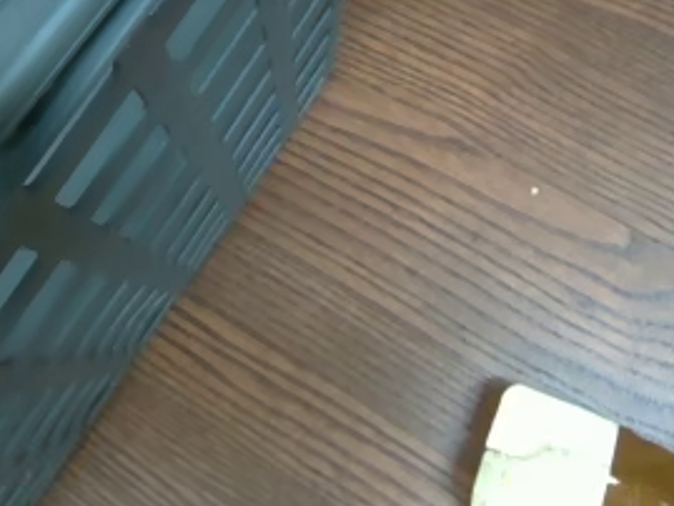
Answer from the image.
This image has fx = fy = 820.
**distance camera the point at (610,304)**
Estimated at 0.354 meters.

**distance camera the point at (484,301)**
Estimated at 0.356 meters.

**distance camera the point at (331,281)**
Estimated at 0.360 meters.

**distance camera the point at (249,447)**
Estimated at 0.351 meters.

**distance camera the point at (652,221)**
Estimated at 0.358 meters.

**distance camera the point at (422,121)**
Estimated at 0.369 meters.

